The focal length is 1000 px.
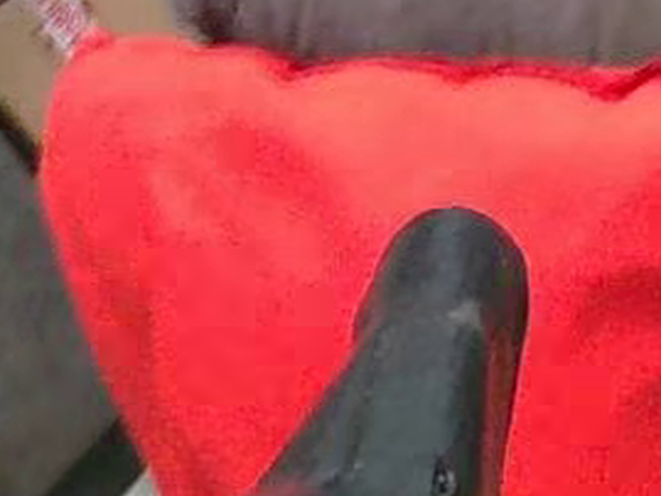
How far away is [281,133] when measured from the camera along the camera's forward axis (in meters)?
0.343

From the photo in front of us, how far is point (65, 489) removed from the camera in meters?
0.995

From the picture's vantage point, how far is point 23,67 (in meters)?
1.068

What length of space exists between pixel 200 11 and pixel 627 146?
222 mm

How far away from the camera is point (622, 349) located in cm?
28.2

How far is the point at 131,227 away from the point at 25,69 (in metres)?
0.729

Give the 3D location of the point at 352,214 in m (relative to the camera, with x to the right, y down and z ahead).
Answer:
(0.007, -0.011, 0.313)

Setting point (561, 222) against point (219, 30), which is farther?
point (219, 30)

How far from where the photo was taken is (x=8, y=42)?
1.057 meters

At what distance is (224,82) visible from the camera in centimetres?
37.6

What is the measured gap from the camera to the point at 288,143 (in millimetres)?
339

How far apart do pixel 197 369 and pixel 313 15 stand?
136 millimetres

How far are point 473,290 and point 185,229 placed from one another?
290mm

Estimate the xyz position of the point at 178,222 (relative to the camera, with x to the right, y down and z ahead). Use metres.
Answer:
(-0.053, -0.010, 0.367)

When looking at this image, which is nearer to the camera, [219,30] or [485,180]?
[485,180]

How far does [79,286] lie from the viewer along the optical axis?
0.491 m

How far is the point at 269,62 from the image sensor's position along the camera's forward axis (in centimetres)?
37.9

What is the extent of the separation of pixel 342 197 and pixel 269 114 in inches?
2.06

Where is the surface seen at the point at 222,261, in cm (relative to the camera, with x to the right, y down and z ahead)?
(-3.6, 0.4, 35.2)
